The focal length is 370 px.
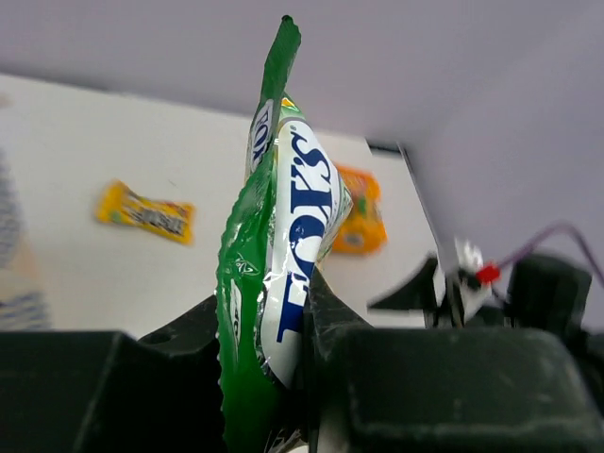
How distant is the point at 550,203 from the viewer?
701mm

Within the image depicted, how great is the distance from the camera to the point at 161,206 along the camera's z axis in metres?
0.551

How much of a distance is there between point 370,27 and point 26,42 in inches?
20.55

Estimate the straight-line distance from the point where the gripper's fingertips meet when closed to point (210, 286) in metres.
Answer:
0.437

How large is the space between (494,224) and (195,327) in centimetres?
84.5

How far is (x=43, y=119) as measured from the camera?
0.549 m

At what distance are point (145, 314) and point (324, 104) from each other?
53.1 cm

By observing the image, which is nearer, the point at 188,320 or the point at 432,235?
the point at 188,320

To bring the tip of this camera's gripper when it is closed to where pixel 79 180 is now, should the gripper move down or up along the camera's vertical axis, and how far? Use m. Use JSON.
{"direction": "up", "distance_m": 0.089}

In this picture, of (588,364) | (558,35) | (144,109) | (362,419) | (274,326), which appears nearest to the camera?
(362,419)

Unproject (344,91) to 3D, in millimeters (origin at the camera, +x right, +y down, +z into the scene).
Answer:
(101, -280, 744)

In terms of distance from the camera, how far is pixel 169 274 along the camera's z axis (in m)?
0.541

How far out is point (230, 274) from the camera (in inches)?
3.38

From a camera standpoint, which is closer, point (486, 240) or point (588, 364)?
point (588, 364)

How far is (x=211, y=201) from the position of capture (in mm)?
626

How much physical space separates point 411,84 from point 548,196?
0.347 metres

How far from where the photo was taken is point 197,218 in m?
0.600

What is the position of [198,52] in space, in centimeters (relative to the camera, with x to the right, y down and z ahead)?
(-15.5, -28.7, 59.4)

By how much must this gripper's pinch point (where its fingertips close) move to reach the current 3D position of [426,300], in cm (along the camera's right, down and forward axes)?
(17.8, 7.6, 33.6)

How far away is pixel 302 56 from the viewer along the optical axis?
64.2 cm

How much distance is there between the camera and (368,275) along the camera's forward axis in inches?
28.35

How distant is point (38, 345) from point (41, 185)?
582 millimetres

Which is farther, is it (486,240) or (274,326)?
(486,240)

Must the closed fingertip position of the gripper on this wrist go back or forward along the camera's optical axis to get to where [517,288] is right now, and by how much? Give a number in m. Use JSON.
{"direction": "forward", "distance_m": 0.260}

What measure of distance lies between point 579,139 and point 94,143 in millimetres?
829

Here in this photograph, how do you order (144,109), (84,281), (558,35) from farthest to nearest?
1. (558,35)
2. (144,109)
3. (84,281)

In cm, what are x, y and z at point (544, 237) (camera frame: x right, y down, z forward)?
(48.2, 1.4, 70.9)
